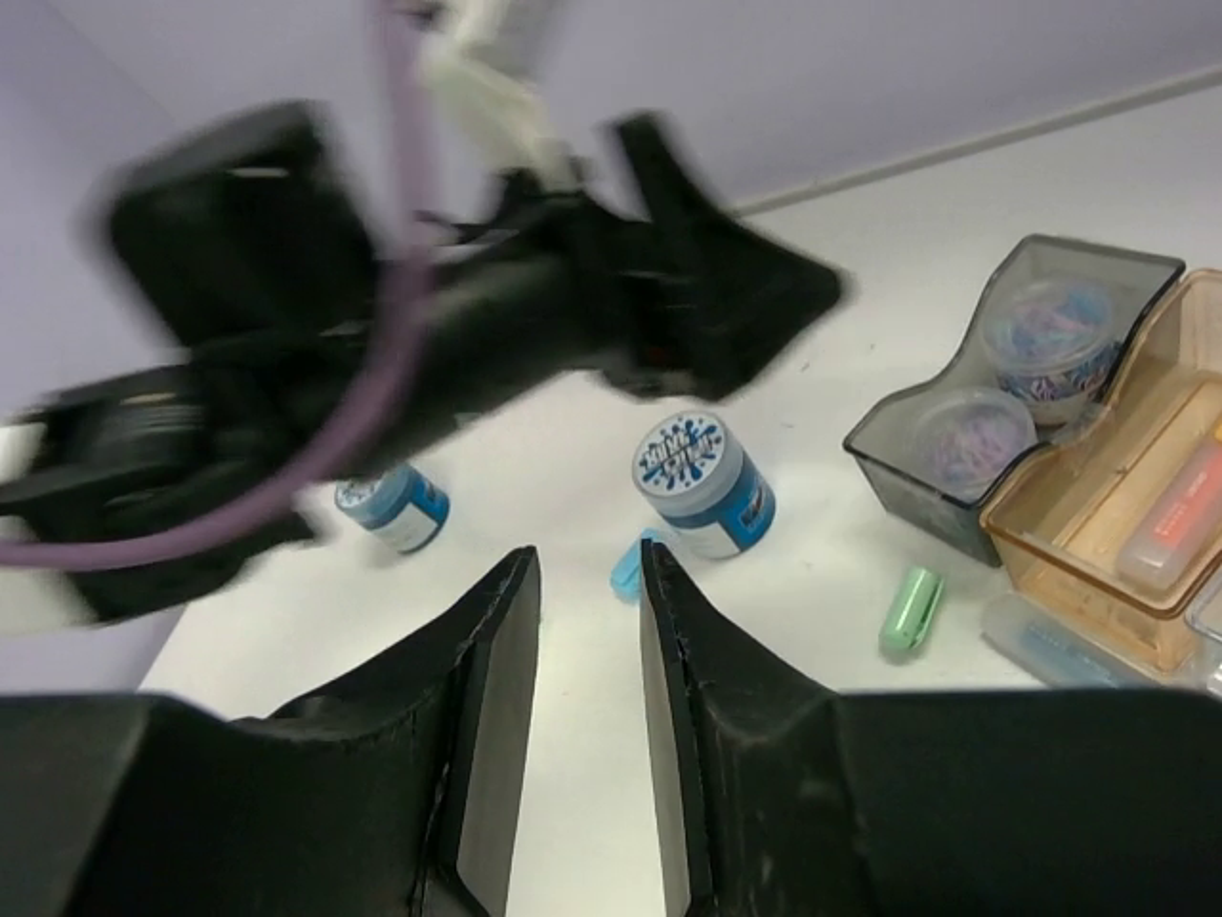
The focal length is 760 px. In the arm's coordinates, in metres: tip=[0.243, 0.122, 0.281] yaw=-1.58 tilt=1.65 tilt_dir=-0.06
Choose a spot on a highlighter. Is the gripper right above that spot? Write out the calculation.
Highlighter: at (1173, 533)
Going straight down, the gripper lands at: (929, 894)
Error right in the image ≈ 0.143 m
Error up in the image ≈ 0.110 m
Image right, in the arm's axes = (cos(yaw), sin(yaw)) = (cos(-1.58), sin(-1.58)) = (-0.009, -1.000)
Image up, in the arm's axes = (-sin(yaw), cos(yaw)) = (1.000, -0.009)
Move = error right × image right + error up × image up = 0.143 × (-0.009, -1.000) + 0.110 × (1.000, -0.009) = (0.109, -0.144) m
Goal = tip + move = (0.243, 0.122) + (0.109, -0.144) = (0.352, -0.022) m
Length of the move = √(0.109² + (-0.144)²) = 0.181 m
Lined up (within 0.02 m)? 0.181 ≥ 0.02, so no
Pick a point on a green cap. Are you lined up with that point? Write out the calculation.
Green cap: at (919, 597)
Going straight down, the gripper lands at: (929, 894)
Error right in the image ≈ 0.037 m
Error up in the image ≈ 0.117 m
Image right, in the arm's axes = (cos(yaw), sin(yaw)) = (cos(-1.58), sin(-1.58)) = (-0.009, -1.000)
Image up, in the arm's axes = (-sin(yaw), cos(yaw)) = (1.000, -0.009)
Move = error right × image right + error up × image up = 0.037 × (-0.009, -1.000) + 0.117 × (1.000, -0.009) = (0.117, -0.038) m
Goal = tip + move = (0.243, 0.122) + (0.117, -0.038) = (0.360, 0.084) m
Length of the move = √(0.117² + (-0.038)²) = 0.123 m
Lined up (within 0.02 m)? 0.123 ≥ 0.02, so no
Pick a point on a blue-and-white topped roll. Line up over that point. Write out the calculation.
Blue-and-white topped roll: at (694, 469)
Going straight down, the gripper lands at: (929, 894)
Error right in the image ≈ -0.049 m
Error up in the image ≈ 0.202 m
Image right, in the arm's axes = (cos(yaw), sin(yaw)) = (cos(-1.58), sin(-1.58)) = (-0.009, -1.000)
Image up, in the arm's axes = (-sin(yaw), cos(yaw)) = (1.000, -0.009)
Move = error right × image right + error up × image up = -0.049 × (-0.009, -1.000) + 0.202 × (1.000, -0.009) = (0.202, 0.047) m
Goal = tip + move = (0.243, 0.122) + (0.202, 0.047) = (0.445, 0.169) m
Length of the move = √(0.202² + 0.047²) = 0.207 m
Lined up to begin with (within 0.02 m)? 0.207 ≥ 0.02, so no
